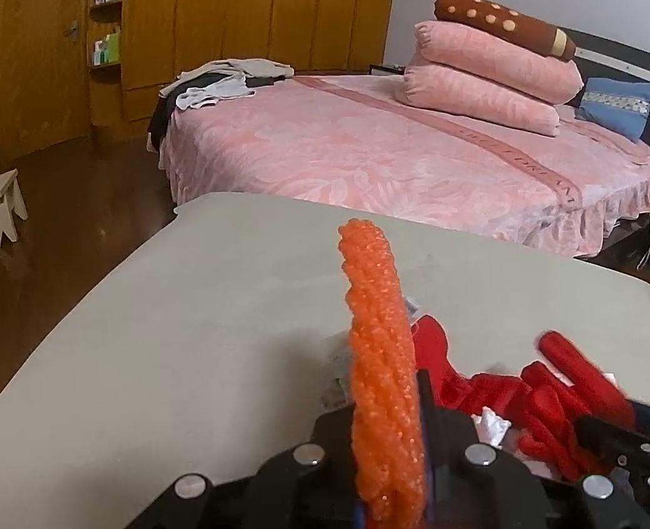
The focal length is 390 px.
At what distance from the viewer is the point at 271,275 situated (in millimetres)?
338

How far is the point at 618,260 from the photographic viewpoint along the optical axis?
1.172 meters

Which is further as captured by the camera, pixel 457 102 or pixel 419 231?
pixel 457 102

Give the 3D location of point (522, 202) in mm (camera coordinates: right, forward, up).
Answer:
(392, 695, 130)

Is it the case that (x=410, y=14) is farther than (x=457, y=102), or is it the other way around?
(x=410, y=14)

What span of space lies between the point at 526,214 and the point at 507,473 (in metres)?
0.751

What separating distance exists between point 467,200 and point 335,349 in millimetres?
476

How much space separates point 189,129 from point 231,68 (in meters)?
0.637

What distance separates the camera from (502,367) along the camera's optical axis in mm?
250

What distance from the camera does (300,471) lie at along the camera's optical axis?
2.79 inches

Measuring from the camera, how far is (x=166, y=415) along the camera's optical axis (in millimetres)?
213

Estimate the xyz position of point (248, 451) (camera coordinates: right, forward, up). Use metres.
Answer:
(-0.047, 0.197, -0.103)

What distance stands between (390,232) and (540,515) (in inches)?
14.50

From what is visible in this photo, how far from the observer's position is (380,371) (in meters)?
0.086

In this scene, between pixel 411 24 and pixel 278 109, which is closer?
pixel 278 109

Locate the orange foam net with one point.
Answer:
[380, 379]

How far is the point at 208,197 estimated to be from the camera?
472 mm

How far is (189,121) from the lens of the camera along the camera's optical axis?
3.650 ft
